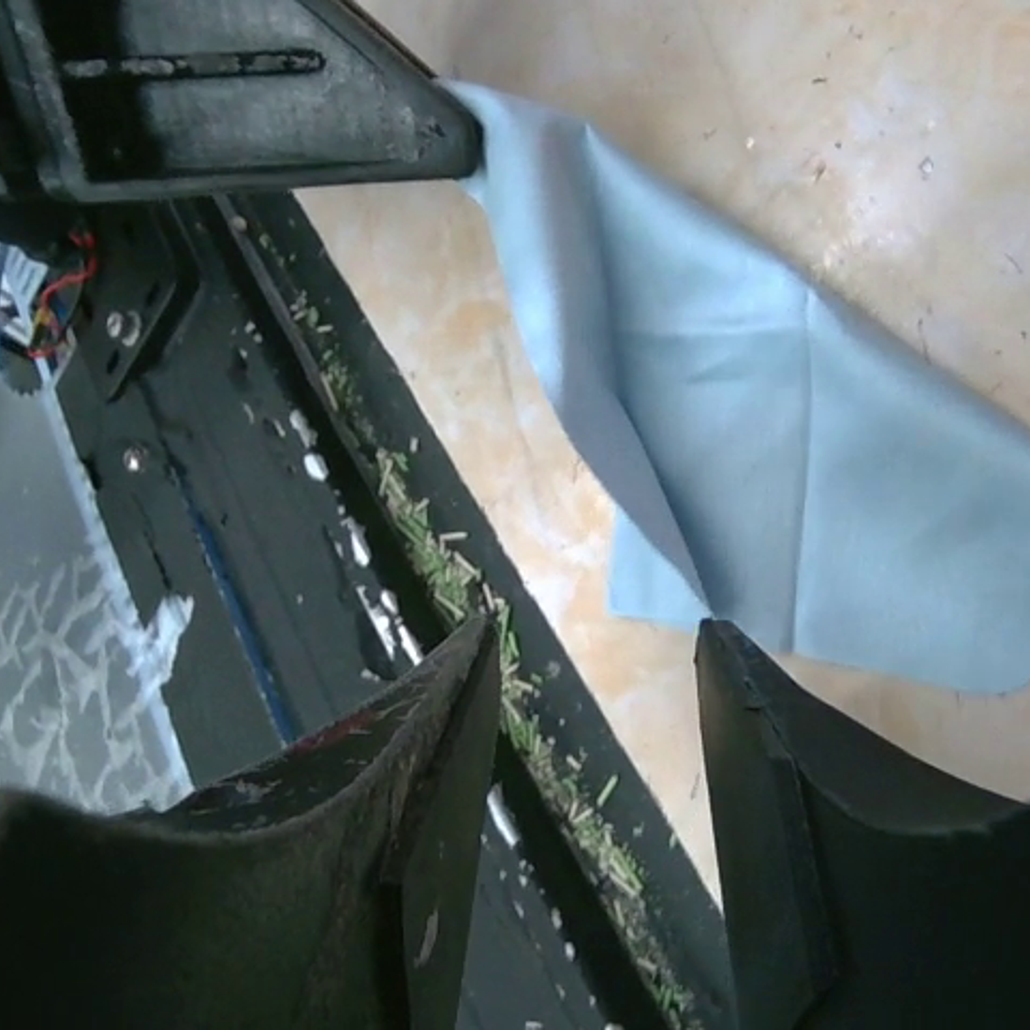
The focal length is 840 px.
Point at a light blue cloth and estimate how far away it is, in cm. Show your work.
Location: (818, 492)
Edges: (612, 571), (812, 283)
Size in pixels = sqrt((812 - 612)^2 + (571 - 283)^2) = 351 px
True size: about 8.0 cm
Depth = focal length * true size / size in pixels = 840 * 8.0 / 351 = 19.1 cm
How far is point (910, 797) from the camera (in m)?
0.073
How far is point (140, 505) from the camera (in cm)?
31.6
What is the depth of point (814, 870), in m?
0.067
